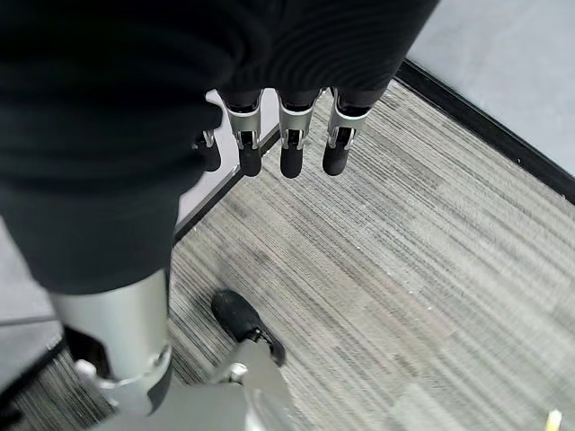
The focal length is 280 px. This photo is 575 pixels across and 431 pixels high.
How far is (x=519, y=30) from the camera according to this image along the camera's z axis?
45.1 centimetres

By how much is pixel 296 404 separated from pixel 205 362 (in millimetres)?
191

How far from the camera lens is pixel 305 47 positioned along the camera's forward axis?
68 millimetres

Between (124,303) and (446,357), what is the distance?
2.126 feet

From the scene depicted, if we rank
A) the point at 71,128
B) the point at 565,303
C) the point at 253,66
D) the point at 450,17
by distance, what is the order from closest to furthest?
the point at 71,128 < the point at 253,66 < the point at 450,17 < the point at 565,303

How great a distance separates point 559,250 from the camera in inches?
22.73

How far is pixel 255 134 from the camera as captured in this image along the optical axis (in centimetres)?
15.6

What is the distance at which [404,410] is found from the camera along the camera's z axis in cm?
52.7

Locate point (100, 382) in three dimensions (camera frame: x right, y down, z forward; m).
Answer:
(-0.045, 0.040, 0.073)

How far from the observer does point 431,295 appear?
569 millimetres

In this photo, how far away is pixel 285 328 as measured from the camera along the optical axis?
1.848ft

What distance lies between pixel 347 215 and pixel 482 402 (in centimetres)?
43.3

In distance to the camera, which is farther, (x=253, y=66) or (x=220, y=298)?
(x=220, y=298)

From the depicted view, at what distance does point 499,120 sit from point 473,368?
503mm

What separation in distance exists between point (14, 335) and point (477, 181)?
0.894 m

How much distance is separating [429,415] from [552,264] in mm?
396

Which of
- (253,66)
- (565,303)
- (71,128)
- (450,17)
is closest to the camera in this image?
(71,128)

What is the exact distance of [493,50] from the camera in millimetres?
502

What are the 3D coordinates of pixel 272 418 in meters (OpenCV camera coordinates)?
(-0.001, 0.178, 0.263)

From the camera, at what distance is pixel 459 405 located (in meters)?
0.526

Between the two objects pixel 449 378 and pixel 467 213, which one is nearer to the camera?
pixel 449 378

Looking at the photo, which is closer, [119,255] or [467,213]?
[119,255]

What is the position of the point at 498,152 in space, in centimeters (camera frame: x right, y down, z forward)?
(49.8, -16.7, 62.5)
